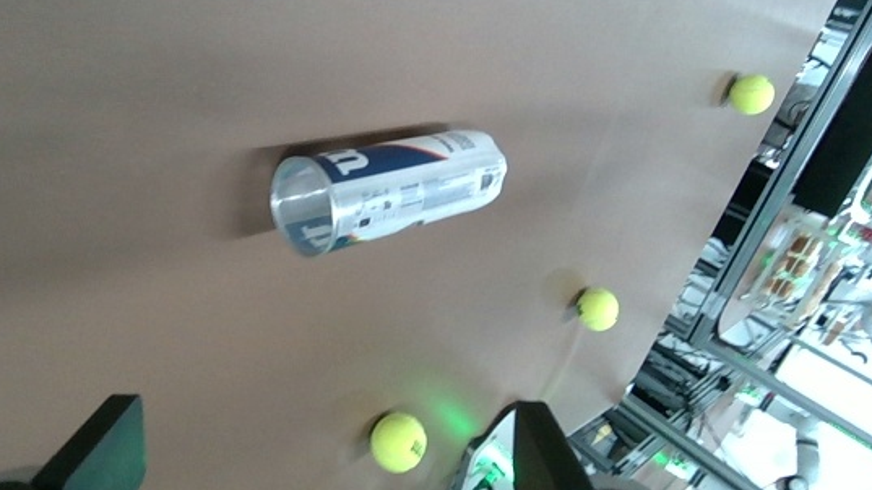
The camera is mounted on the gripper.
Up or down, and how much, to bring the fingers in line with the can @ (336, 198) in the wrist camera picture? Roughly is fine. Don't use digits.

four centimetres up

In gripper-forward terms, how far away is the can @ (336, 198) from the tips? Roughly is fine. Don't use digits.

twenty-eight centimetres

